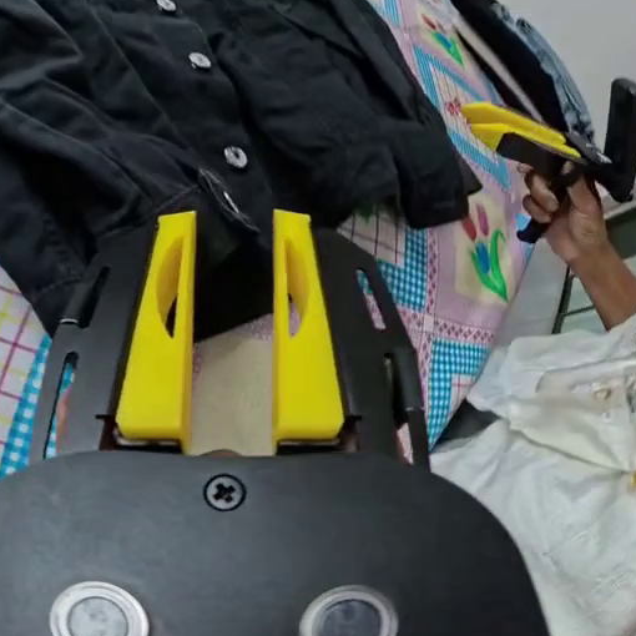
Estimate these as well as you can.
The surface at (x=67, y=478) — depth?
4.7 cm.
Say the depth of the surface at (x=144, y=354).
7.3 cm.
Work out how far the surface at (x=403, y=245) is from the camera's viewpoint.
34.0 cm.
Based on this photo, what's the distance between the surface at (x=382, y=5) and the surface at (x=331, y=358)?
67.7 cm.
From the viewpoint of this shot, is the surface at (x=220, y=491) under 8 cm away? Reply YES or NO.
YES.
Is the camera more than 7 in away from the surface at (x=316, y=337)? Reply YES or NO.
NO.
